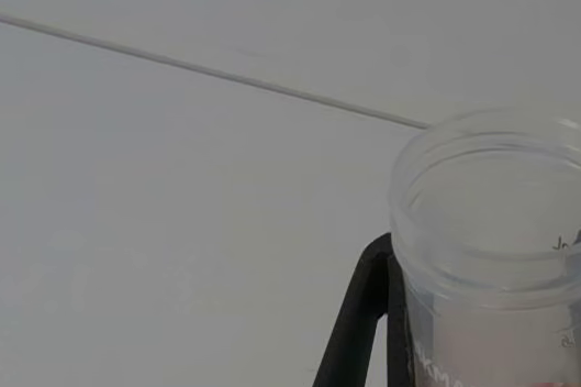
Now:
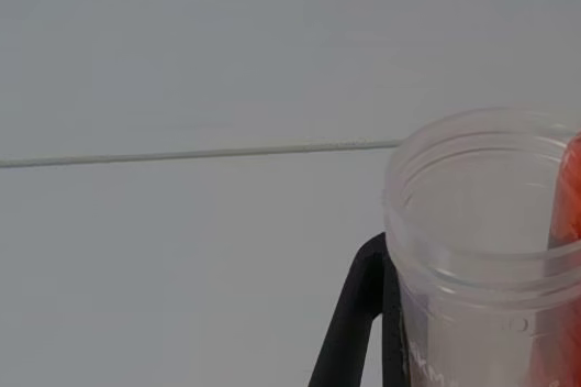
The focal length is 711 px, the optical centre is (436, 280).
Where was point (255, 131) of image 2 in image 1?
[308, 78]
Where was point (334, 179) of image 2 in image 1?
[376, 146]
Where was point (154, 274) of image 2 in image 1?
[186, 187]
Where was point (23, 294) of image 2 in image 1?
[43, 170]
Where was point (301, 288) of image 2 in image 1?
[328, 239]
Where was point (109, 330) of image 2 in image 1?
[130, 230]
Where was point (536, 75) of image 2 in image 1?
[568, 106]
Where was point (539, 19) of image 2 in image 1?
[580, 57]
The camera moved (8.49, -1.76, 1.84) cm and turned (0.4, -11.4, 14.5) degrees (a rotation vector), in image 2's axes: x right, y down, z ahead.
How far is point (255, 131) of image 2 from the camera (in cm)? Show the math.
Same point in image 1: (308, 78)
Lens distortion: small
Without the rotation = (308, 78) rotated by (-0.4, 11.4, -14.5) degrees = (405, 108)
Parallax in x = 405 − 255 = 150 px
Pixels from centre = 405 − 436 = -31 px
Depth = (focal length × move right − pixels from centre × move ahead) ÷ parallax = (711 × 8.49 − (-31) × 1.84) ÷ 150 = (6036.39 − (-57.04)) ÷ 150 = 6093.43 ÷ 150 = 40.6 cm
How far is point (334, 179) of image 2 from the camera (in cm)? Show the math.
Same point in image 1: (376, 146)
Lens distortion: small
Without the rotation = (376, 146) rotated by (-0.4, 11.4, -14.5) degrees = (485, 153)
Parallax in x = 485 − 334 = 151 px
Pixels from centre = 485 − 436 = 49 px
Depth = (focal length × move right − pixels from centre × move ahead) ÷ parallax = (711 × 8.49 − 49 × 1.84) ÷ 151 = (6036.39 − 90.16) ÷ 151 = 5946.23 ÷ 151 = 39.4 cm
